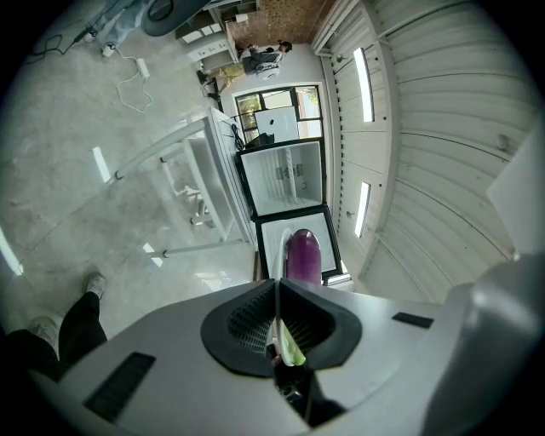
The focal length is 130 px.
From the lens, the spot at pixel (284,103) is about 2.69 meters away.
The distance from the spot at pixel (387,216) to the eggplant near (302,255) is 2.79 meters.
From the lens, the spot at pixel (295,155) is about 0.83 meters away.
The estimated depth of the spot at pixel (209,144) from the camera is 0.50 meters.
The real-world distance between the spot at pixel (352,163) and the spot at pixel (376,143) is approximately 0.96 meters.
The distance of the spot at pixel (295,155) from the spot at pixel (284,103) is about 3.15 meters.
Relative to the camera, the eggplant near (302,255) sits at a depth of 0.16 meters.
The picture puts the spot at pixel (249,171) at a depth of 0.70 meters.
